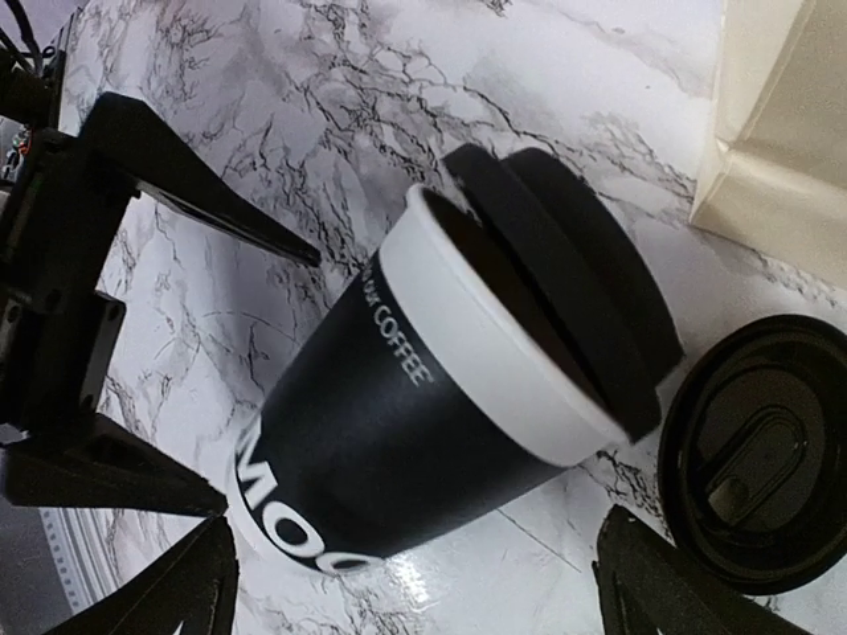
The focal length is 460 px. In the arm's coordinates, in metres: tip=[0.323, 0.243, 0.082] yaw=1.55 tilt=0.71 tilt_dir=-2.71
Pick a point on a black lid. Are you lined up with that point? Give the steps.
Black lid: pixel (755, 442)
Spot straight below the gripper: (434, 531)
Offset right in the image ≈ 0.099 m
Offset up in the image ≈ 0.011 m
Image right, in the arm's axes = (cos(yaw), sin(yaw)) = (cos(1.55), sin(1.55)) = (0.021, 1.000)
Image up, in the arm's axes = (-sin(yaw), cos(yaw)) = (-1.000, 0.021)
Move = offset right · image right + offset up · image up = 0.099 · (0.021, 1.000) + 0.011 · (-1.000, 0.021) = (-0.009, 0.099) m
Target = tip + move = (0.323, 0.243) + (-0.009, 0.099) = (0.314, 0.342) m
Length of the move = √((-0.009)² + 0.099²) = 0.099 m
Lined up (within 0.02 m)? 0.099 ≥ 0.02, so no
